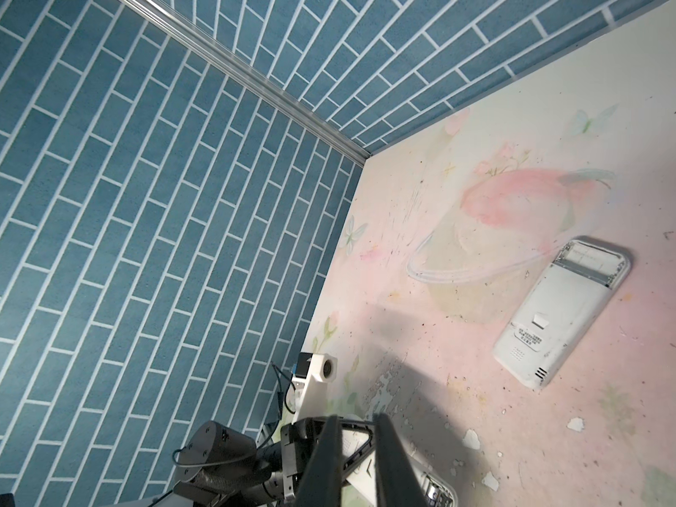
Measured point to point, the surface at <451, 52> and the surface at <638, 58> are 25.1 centimeters apart.
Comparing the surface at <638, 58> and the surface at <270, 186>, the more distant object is the surface at <270, 186>.
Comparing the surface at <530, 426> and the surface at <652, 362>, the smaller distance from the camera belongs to the surface at <652, 362>.
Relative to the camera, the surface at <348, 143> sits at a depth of 82.4 centimeters.
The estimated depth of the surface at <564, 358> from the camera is 24.0 centimeters.
